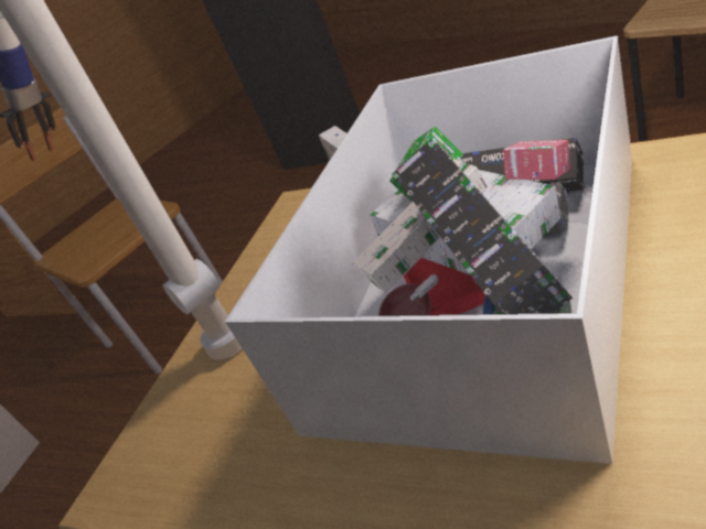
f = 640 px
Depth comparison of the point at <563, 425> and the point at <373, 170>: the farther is the point at <373, 170>.
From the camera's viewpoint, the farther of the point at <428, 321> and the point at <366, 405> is the point at <366, 405>.
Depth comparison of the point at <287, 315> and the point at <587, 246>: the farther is the point at <287, 315>.
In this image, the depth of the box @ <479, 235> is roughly 26.6 inches.
